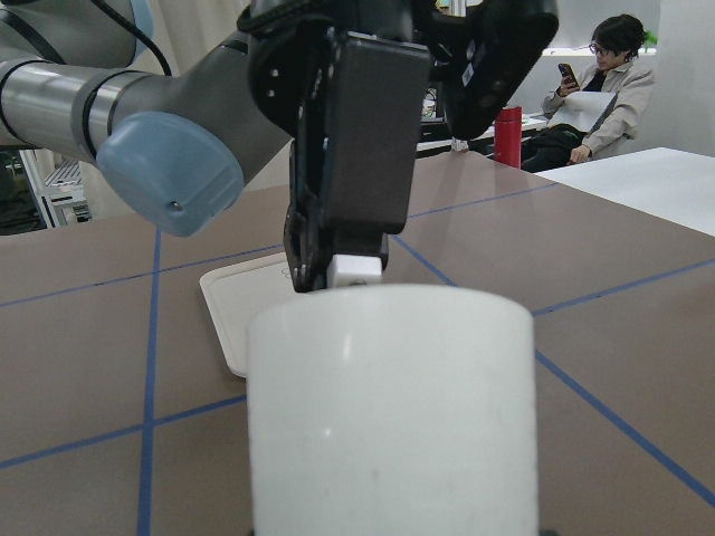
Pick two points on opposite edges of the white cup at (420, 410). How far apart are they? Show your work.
True span: about 8.2 cm
Endpoints: (249, 410), (534, 410)
Apparent span = 534 - 249 = 285 px
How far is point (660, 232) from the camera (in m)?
0.793
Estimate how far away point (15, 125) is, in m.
0.382
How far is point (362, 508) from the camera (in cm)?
12.4
